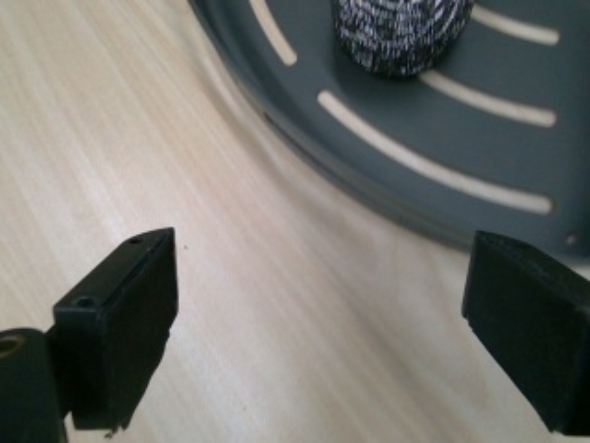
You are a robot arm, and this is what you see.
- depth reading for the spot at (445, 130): 0.191 m
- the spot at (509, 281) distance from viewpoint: 0.085 m
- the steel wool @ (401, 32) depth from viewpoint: 0.167 m
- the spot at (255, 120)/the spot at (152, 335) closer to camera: the spot at (152, 335)
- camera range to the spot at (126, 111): 0.211 m
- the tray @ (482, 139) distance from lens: 0.188 m
